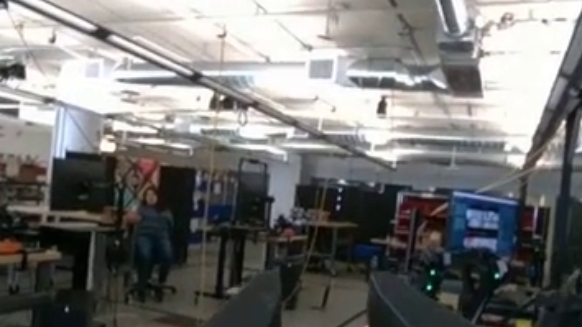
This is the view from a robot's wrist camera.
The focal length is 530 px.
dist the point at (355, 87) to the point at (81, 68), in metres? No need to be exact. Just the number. 2.8
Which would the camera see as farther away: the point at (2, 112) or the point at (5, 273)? point at (2, 112)
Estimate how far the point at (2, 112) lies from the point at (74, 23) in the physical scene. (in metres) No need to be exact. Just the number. 1.3
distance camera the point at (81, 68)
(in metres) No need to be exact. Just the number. 5.6
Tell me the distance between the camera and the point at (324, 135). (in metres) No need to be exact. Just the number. 5.6
